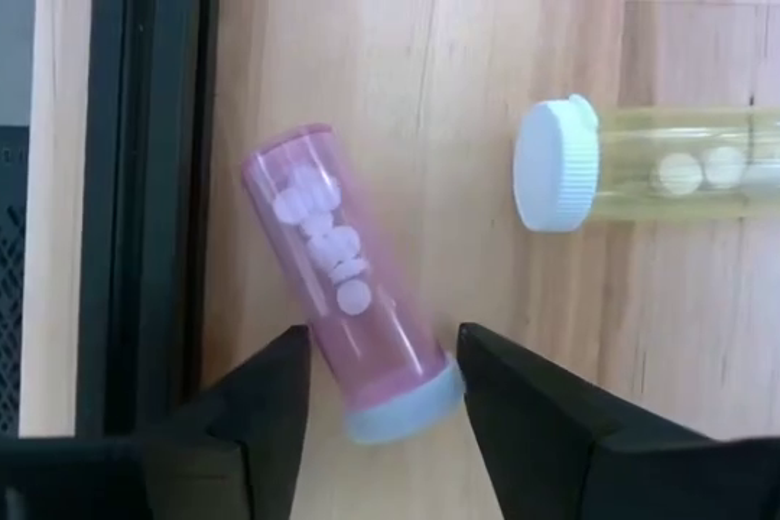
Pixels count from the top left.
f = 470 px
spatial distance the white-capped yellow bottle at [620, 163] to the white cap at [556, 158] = 31 millimeters
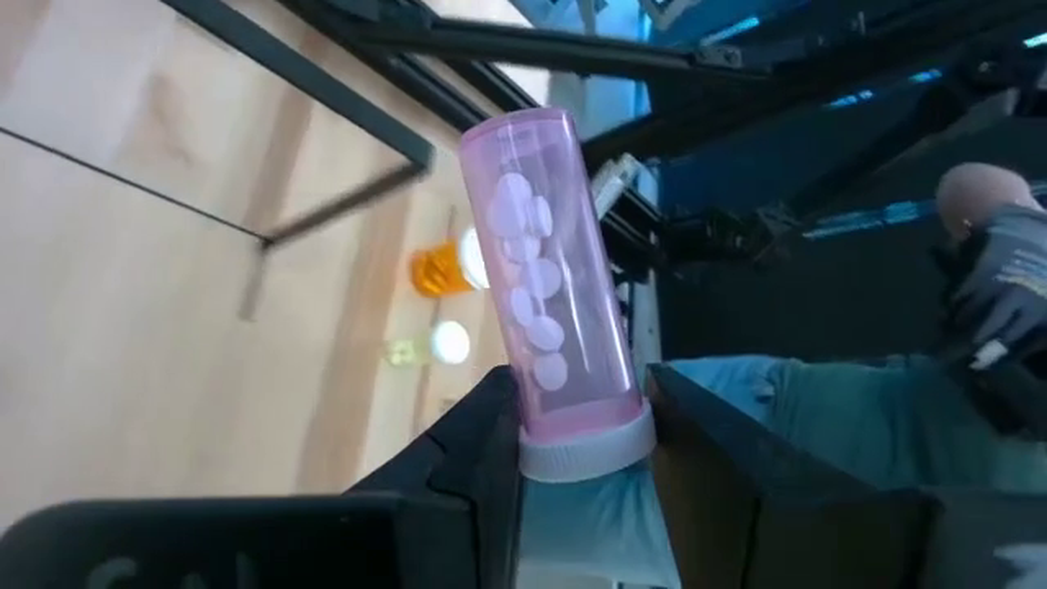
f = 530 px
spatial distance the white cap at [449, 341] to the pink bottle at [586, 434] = 256 millimeters
